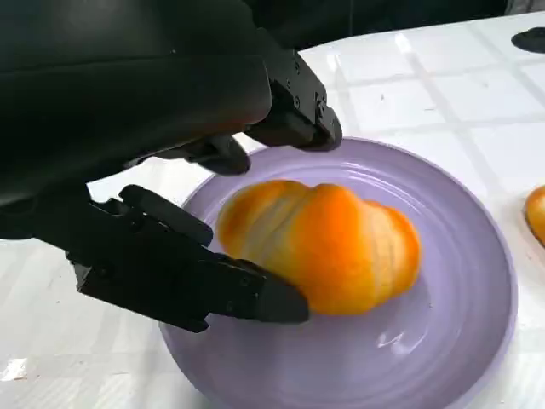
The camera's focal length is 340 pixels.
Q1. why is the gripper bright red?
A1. it isn't red, the gripper is black.

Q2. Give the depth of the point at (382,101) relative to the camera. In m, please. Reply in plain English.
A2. It's about 0.329 m away.

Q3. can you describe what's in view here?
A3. a black robotic gripper is reaching in from the left over a round purple plate with a golden-brown bread roll on it. the plate sits on a white surface with a faint grid pattern. part of another brownish item shows at the right edge, and there's something dark in the background.

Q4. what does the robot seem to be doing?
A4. picking up or placing a bread roll

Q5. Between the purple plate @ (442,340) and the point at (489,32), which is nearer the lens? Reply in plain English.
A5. The purple plate @ (442,340) is in front.

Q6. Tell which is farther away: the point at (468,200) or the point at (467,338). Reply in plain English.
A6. The point at (468,200) is further.

